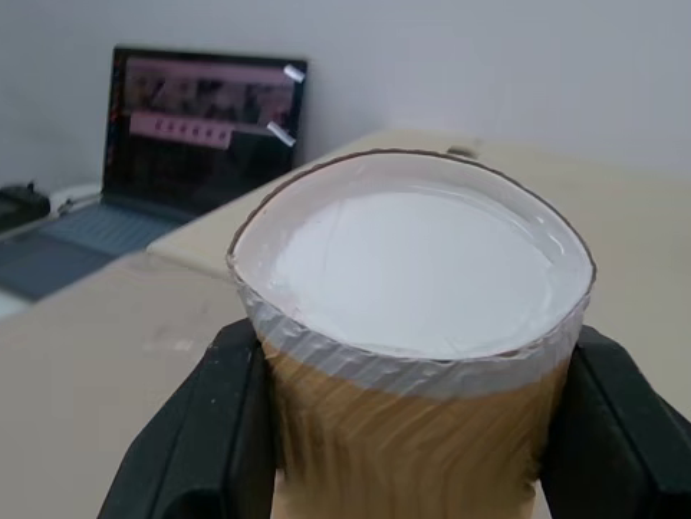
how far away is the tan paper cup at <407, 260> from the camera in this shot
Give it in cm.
Maybe 8.1 cm.
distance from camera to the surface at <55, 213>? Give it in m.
Looks like 0.815 m.
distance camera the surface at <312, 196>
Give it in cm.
Estimated at 9.6 cm.
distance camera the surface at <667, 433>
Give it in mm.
Close to 63 mm.
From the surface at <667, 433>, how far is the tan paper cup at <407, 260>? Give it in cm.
Best guess: 3.9 cm.
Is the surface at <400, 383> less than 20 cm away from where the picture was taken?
yes
